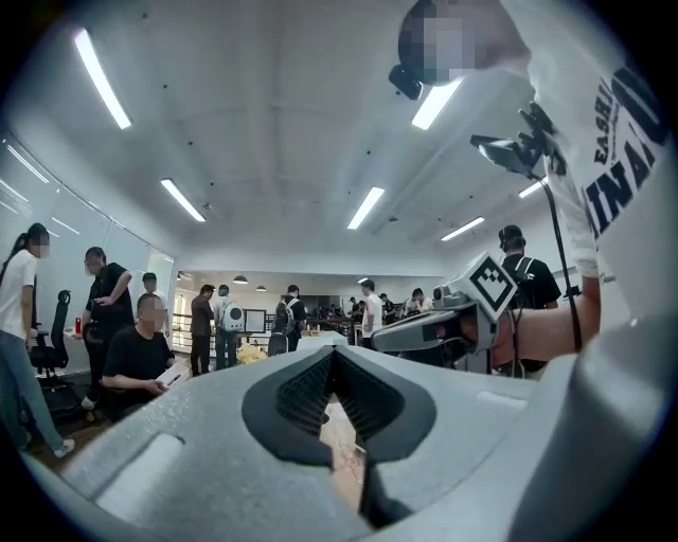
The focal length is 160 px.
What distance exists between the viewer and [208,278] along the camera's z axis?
442.2cm

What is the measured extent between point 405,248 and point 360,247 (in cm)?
147.7

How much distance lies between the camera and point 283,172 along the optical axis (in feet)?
8.692

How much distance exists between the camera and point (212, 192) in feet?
9.198

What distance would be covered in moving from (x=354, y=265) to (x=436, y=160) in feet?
9.560

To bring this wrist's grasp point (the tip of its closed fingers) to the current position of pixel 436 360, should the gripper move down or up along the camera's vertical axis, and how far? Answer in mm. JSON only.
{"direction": "down", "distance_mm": 64}

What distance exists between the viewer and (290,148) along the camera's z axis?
7.234 feet

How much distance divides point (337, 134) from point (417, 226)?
319.9 cm

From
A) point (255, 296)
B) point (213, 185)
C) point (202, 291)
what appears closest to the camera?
point (202, 291)

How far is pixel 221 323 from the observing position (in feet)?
6.664

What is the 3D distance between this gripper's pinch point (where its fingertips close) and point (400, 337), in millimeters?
90

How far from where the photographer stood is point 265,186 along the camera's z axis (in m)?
2.933

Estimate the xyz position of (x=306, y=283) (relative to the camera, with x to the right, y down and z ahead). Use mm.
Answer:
(-984, 491, 5337)

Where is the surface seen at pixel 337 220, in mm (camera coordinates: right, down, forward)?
(41, -1255, 4076)

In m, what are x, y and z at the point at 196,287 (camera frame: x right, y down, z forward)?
(-4.503, 0.609, 4.212)

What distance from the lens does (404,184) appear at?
288.5 cm

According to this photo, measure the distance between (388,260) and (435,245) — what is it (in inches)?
84.33

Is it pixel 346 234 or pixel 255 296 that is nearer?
pixel 346 234

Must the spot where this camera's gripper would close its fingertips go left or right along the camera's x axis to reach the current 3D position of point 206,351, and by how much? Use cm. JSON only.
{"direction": "left", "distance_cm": 203.3}

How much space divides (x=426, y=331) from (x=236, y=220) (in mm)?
4590

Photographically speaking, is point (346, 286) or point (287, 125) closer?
point (287, 125)

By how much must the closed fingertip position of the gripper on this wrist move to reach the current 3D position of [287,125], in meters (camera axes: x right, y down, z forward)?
(-0.702, -2.125, 1.691)

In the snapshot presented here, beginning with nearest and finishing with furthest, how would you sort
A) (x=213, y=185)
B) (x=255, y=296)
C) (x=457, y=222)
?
(x=213, y=185), (x=457, y=222), (x=255, y=296)

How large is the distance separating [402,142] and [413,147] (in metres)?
0.229

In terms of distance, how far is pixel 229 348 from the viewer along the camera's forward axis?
2.018m

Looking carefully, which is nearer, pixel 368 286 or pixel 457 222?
pixel 368 286

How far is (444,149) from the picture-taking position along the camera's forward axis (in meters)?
1.828
